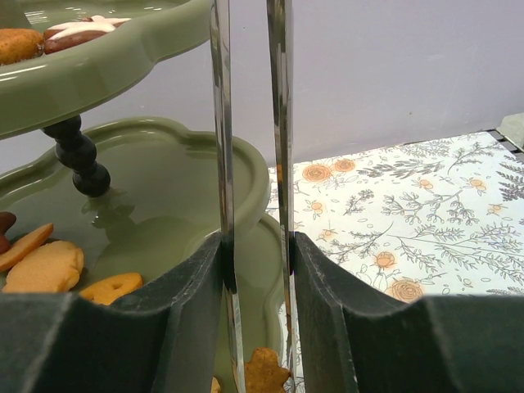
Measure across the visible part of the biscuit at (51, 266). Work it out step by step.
Real size ≈ 3.9 cm
Edge pixels: (14, 266), (83, 266)
Size in the image = 83 - 14 = 69 px
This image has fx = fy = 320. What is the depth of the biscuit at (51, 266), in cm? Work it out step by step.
Distance = focal length * real size / size in the image = 320 * 3.9 / 69 = 18.1 cm
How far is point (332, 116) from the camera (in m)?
0.441
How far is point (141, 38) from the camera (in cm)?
12.4
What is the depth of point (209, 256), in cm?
11.2
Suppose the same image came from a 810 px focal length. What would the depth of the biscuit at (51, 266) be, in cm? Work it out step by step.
Distance = focal length * real size / size in the image = 810 * 3.9 / 69 = 45.8 cm
